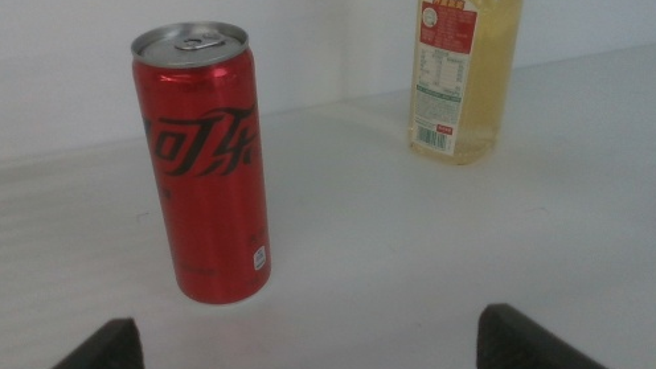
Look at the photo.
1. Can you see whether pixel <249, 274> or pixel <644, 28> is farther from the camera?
pixel <644, 28>
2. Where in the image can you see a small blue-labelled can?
not found
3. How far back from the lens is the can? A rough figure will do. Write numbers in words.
twenty-eight centimetres
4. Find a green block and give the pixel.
not visible
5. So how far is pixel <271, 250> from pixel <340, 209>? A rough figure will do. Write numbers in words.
seven centimetres
